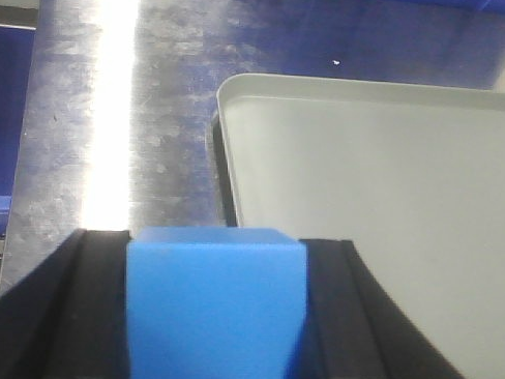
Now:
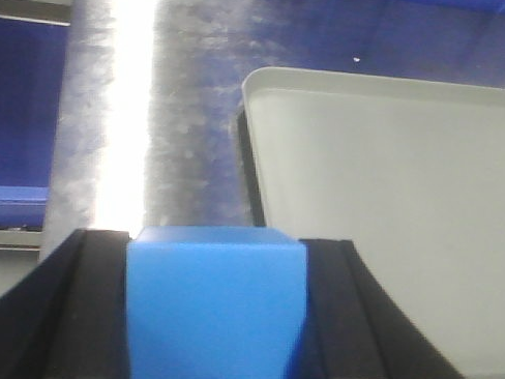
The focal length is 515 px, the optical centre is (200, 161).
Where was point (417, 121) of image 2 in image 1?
[399, 126]
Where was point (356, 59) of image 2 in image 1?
[336, 62]
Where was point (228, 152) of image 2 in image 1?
[203, 165]
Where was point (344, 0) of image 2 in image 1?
[323, 0]
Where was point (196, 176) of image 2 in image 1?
[169, 191]
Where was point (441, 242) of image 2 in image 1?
[425, 254]
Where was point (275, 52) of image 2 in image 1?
[252, 56]
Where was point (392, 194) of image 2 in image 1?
[375, 204]
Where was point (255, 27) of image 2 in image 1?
[231, 30]
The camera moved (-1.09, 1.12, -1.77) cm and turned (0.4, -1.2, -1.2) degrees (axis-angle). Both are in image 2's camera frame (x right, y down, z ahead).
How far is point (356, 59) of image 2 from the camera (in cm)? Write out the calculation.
In image 1: (336, 62)
Lens distortion: small
With the camera's turn undone = (336, 62) rotated by (-0.4, 1.2, 1.2) degrees = (349, 68)
Parallax in y = 68 - 59 = 9 px, too small to triangulate
Estimated depth ~ 47.4 cm
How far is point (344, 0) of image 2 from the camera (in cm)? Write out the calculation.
In image 1: (323, 0)
Lens distortion: small
With the camera's turn undone = (323, 0) rotated by (-0.4, 1.2, 1.2) degrees = (338, 6)
Parallax in x = 338 - 344 = -6 px, too small to triangulate
Estimated depth ~ 53.1 cm
